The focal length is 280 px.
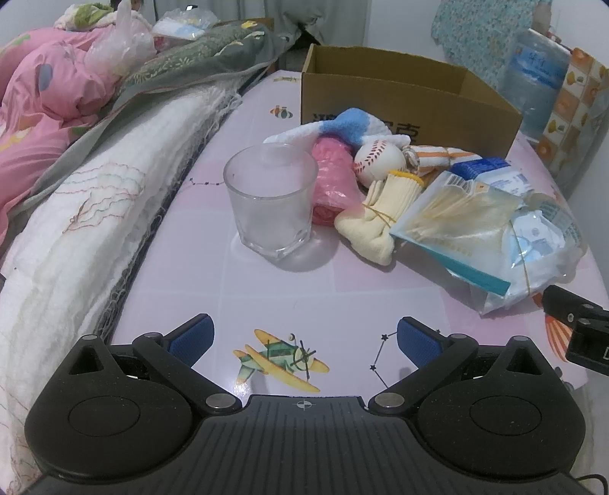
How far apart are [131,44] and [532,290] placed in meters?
0.817

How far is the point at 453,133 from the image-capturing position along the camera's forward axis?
31.6 centimetres

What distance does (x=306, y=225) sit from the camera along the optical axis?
0.247m

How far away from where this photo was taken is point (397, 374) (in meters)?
0.195

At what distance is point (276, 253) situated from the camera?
25.4 cm

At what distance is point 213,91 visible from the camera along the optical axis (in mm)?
397

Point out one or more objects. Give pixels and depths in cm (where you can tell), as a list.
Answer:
- pink plastic bag [331,178]: 26.2 cm
- clear glass [272,201]
- open cardboard box [400,95]: 29.2 cm
- blue-and-white cloth [350,124]: 29.9 cm
- baseball [378,162]: 27.5 cm
- rubber band [378,213]

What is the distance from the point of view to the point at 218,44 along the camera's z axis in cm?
49.3

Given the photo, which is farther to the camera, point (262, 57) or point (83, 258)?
point (262, 57)

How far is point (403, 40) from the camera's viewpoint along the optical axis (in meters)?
1.675

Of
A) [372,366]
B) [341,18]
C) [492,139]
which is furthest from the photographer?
[341,18]

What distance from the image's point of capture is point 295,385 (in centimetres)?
19.1

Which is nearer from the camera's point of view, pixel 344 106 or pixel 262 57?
pixel 344 106

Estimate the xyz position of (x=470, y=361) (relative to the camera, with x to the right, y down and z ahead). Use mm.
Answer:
(53, 35, 77)

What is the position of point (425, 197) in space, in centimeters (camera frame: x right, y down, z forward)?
(11.4, -5.4, 25.4)

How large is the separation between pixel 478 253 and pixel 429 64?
1.329 ft

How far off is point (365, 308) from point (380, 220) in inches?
3.16

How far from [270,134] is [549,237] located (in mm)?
376
